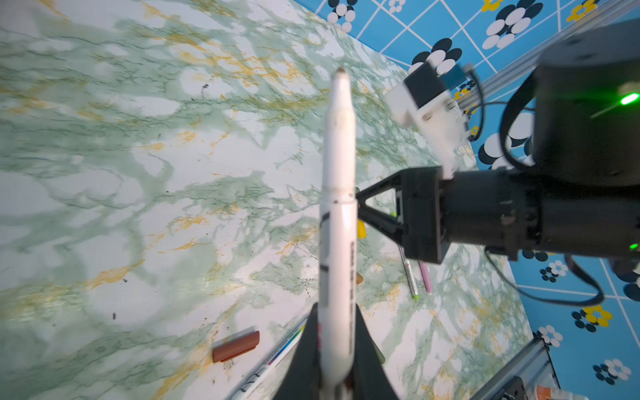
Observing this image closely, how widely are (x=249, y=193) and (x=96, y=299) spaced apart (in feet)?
0.49

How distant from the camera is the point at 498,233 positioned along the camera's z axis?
0.15 meters

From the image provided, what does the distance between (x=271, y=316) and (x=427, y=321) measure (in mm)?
276

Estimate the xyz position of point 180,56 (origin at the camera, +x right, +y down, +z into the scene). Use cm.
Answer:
(-19.1, -14.8, 27.7)

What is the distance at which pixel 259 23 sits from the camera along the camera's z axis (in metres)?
0.37

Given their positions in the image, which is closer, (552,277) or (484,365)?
(484,365)

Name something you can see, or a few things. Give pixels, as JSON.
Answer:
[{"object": "white-barrelled marker pen", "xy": [337, 156]}]

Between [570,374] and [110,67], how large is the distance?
105.1 centimetres

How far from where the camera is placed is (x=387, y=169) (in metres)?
0.45

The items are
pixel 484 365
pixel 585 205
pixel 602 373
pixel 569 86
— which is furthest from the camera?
pixel 602 373

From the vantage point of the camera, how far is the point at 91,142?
20.5 cm

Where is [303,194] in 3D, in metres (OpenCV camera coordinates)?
(-0.043, 0.013, 0.318)

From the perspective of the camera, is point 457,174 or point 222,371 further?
point 222,371

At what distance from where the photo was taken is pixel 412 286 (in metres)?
0.38

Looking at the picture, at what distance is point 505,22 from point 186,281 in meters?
0.85

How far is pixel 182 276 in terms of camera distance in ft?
0.70

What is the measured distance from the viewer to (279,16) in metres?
0.40

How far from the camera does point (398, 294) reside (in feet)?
1.19
